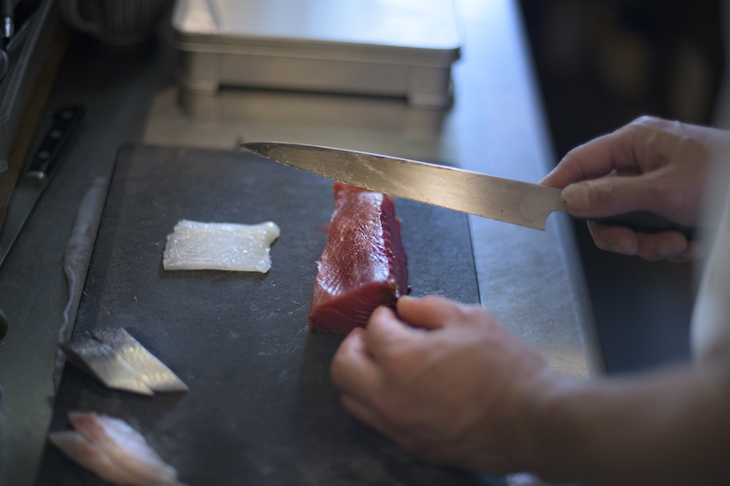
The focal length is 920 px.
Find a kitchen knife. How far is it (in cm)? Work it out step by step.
Position in the image: (444, 184)
Endpoints: (240, 145), (691, 233)
Size in pixels = √((691 − 240)² + (233 − 145)²) = 460 px
Real size ≈ 35.4 cm
Distance from the camera = focal length × real size ÷ size in pixels = 920 × 35.4 ÷ 460 = 70.8 cm
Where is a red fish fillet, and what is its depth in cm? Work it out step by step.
Position in the image: (359, 261)
Endpoints: (341, 334), (375, 193)
Size in pixels = √((375 − 341)² + (334 − 193)²) = 145 px
Real size ≈ 10.8 cm
Distance from the camera = focal length × real size ÷ size in pixels = 920 × 10.8 ÷ 145 = 68.5 cm
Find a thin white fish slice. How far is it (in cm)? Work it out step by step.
Position in the image: (219, 246)
Endpoints: (165, 248), (278, 237)
Size in pixels = √((278 − 165)² + (248 − 237)²) = 114 px
Real size ≈ 8.9 cm
Distance from the camera = focal length × real size ÷ size in pixels = 920 × 8.9 ÷ 114 = 71.8 cm
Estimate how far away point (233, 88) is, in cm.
90.0
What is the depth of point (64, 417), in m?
0.619
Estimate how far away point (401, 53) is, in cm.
86.2
